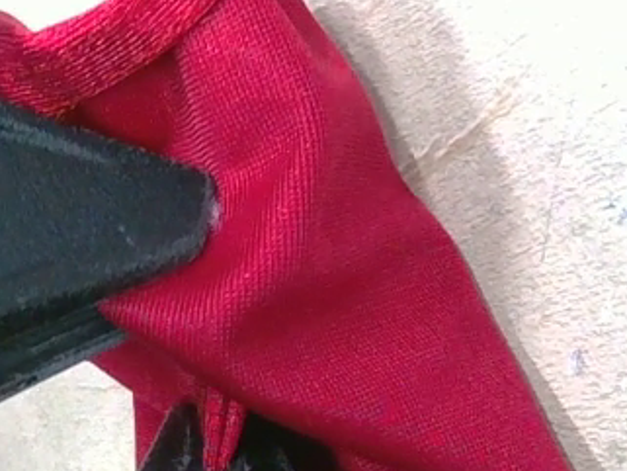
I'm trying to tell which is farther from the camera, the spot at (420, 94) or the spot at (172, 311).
the spot at (420, 94)
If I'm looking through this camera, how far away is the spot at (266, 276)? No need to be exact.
roughly 4 inches
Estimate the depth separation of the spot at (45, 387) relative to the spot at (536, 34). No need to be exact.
roughly 3 inches
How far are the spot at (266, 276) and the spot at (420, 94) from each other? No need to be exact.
roughly 2 inches
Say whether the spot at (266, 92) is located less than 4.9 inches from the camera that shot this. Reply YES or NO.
YES
